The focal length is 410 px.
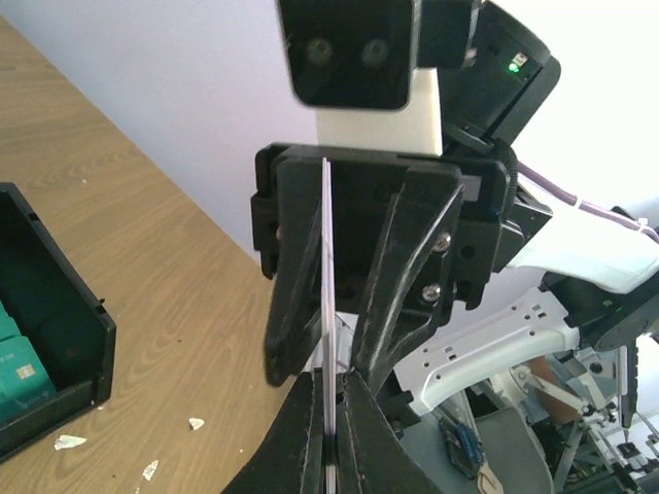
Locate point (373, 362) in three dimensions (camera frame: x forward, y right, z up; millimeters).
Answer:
(97, 11, -27)

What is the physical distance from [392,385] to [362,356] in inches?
15.68

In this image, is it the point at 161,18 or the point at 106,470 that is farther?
the point at 161,18

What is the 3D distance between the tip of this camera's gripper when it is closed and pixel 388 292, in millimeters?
31

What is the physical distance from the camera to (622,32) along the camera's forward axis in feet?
1.779

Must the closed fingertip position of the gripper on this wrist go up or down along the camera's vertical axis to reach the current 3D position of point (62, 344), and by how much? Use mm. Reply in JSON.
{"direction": "down", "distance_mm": 38}

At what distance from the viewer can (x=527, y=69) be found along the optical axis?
0.630ft

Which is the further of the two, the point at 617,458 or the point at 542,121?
the point at 617,458

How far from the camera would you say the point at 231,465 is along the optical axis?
1.322 ft

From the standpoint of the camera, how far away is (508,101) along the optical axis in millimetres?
202

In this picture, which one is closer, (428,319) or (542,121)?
(428,319)

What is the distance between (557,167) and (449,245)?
59.9 cm

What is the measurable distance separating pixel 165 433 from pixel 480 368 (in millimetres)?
324

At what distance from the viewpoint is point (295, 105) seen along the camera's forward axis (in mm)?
632

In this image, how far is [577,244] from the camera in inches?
12.48

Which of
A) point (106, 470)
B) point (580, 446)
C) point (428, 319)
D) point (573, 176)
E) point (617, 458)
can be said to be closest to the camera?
point (428, 319)

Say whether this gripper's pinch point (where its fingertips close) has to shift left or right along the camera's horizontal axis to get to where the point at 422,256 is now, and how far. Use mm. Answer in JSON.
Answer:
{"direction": "right", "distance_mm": 27}

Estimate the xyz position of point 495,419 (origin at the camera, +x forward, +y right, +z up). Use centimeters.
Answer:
(104.2, 43.6, -43.7)

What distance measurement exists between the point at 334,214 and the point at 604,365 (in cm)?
91.5

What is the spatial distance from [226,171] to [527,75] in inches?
22.09

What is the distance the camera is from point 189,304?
1.656ft

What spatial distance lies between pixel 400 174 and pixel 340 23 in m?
0.052

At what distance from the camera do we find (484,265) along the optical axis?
16.0 cm

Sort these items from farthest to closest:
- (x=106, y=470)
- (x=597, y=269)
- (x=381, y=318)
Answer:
1. (x=597, y=269)
2. (x=106, y=470)
3. (x=381, y=318)

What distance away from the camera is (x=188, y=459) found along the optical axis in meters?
0.372

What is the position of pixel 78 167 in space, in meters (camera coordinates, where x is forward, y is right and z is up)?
(0.502, -0.312, 0.106)

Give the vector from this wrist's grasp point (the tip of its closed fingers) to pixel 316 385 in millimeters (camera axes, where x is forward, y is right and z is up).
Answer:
(-12, -3, 7)
